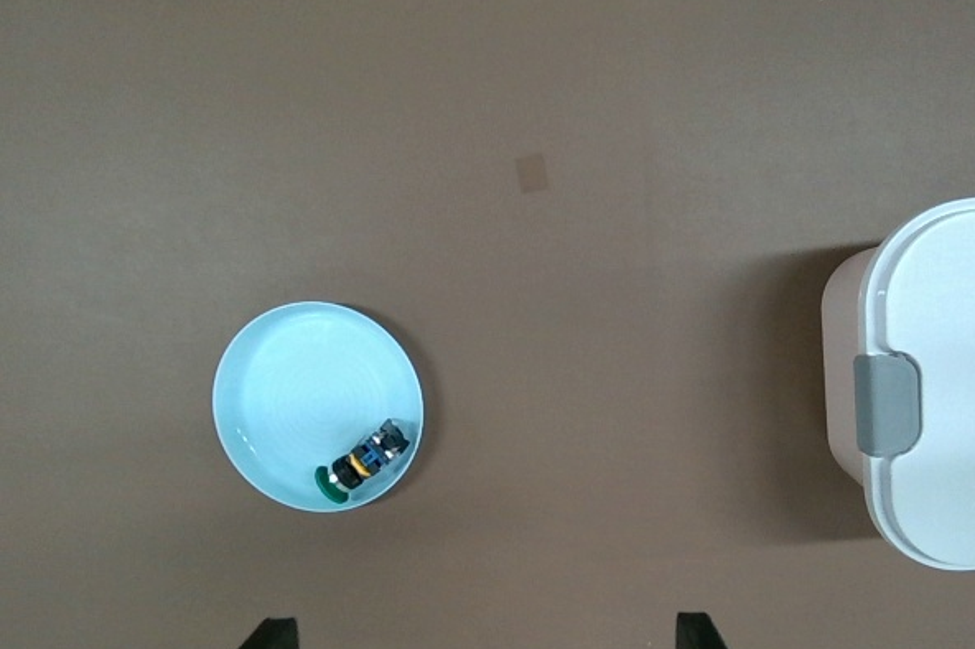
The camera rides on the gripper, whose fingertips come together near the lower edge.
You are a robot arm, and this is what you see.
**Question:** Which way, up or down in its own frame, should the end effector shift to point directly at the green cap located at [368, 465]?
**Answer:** Down

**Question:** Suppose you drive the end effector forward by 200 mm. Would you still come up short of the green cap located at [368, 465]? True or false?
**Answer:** True

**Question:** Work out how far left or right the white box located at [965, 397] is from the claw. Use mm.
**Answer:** Right: 276 mm

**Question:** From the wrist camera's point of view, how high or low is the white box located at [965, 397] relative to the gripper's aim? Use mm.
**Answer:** Up: 36 mm

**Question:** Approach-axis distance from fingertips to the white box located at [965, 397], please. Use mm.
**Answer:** 228 mm

